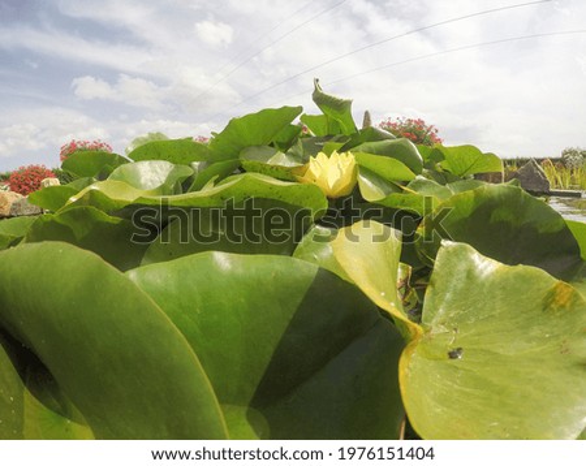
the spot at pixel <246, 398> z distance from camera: 514 mm
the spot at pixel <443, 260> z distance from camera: 588 mm
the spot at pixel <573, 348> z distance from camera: 532 mm
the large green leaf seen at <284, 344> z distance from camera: 520 mm
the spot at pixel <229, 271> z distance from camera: 525 mm
